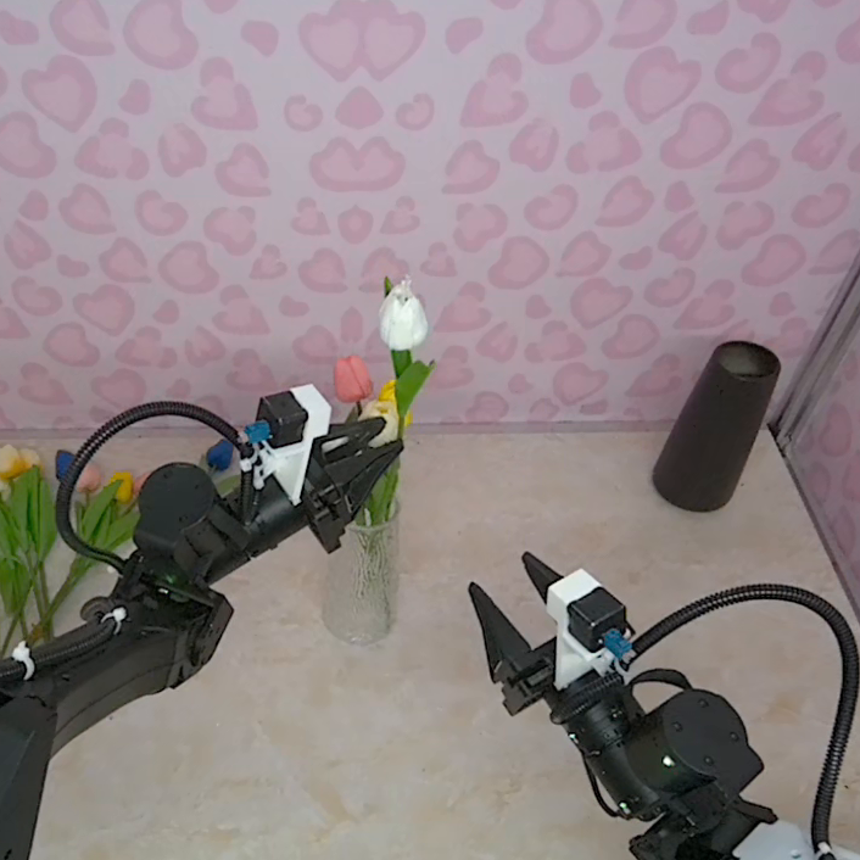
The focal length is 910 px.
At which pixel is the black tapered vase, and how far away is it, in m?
(725, 403), 1.034 m
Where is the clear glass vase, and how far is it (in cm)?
(361, 597), 101.2 cm
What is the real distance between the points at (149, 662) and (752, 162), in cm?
83.2
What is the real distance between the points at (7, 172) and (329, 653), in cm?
62.8
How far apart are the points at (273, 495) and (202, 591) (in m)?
0.09
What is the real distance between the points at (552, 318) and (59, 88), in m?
0.62
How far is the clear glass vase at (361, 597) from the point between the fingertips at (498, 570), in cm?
29.2
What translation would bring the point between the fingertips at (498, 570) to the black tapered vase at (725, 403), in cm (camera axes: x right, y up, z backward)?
32.0, 17.0, -29.4
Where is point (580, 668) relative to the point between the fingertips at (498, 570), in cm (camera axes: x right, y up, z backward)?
4.6, -6.8, 6.6
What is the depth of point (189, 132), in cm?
95.1
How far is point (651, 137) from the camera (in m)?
0.96
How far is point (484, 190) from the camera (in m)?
1.00
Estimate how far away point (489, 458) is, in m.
1.21
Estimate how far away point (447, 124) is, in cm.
95.1
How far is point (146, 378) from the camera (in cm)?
119.5
